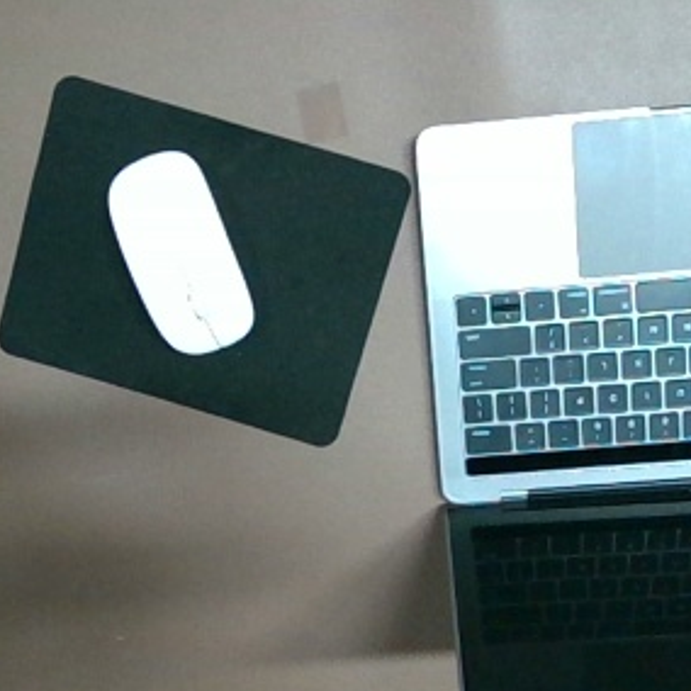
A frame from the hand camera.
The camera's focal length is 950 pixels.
Question: Would turning the camera right swing it away from or toward the white mouse? Return JSON.
Answer: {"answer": "away from"}

Question: To push the white mouse off the nearer of the photo's left and right edges, which side of it do I poke, left or right? Return JSON.
Answer: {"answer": "right"}

